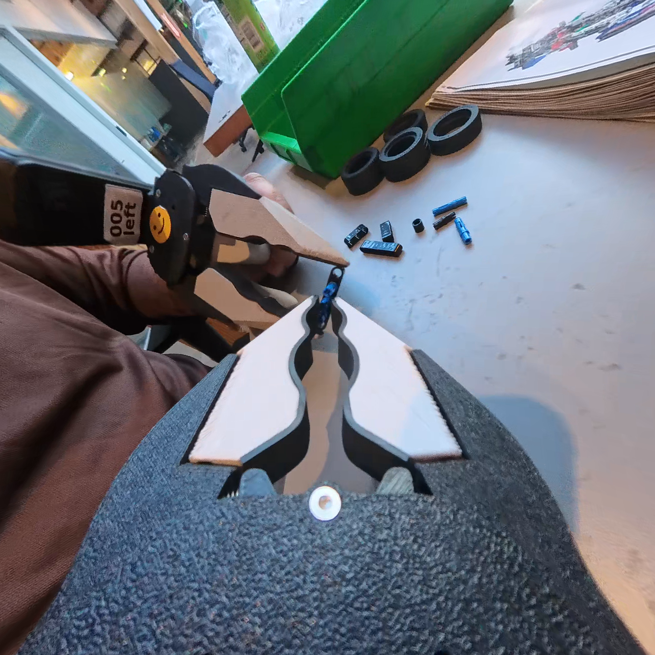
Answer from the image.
| larger camera distance the green bin at column 354, row 71 or the blue pin at column 330, row 291 | The green bin |
| the spot at column 11, row 222 z distance from camera | 5.2 in |
| the spot at column 43, row 74 depth (from camera) | 127.0 in |
